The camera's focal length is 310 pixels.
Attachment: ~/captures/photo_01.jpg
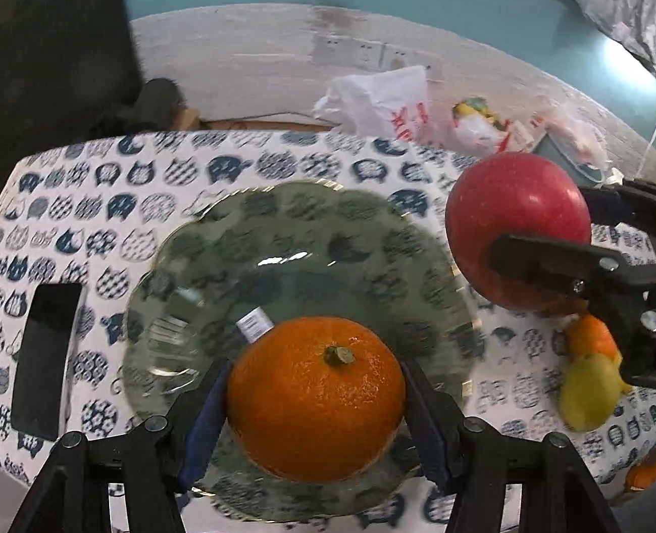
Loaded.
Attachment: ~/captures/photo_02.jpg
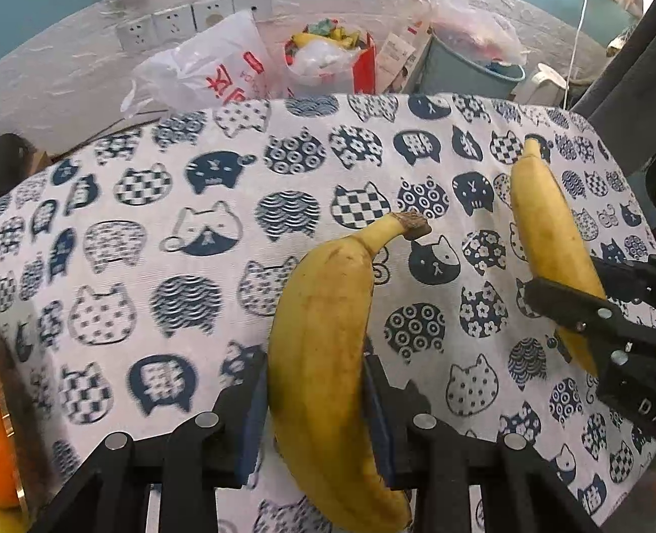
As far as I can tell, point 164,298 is 6.1 inches from the camera.
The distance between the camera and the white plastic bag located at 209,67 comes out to 18.0 inches.
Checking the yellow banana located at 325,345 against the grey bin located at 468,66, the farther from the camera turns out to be the grey bin.
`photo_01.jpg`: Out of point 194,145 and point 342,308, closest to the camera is point 342,308.
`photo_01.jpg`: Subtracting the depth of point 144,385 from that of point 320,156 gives 4.6 inches.
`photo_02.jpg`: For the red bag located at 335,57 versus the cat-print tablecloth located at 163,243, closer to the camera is the cat-print tablecloth.
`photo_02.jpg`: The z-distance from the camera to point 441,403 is 6.4 inches.
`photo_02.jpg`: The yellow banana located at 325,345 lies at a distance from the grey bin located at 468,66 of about 25.8 inches.
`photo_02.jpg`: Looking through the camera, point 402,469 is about 2.5 inches away.
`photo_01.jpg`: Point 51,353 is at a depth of 7.5 inches.
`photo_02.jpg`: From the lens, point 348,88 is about 19.3 inches away.
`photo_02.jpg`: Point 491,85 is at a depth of 20.0 inches.
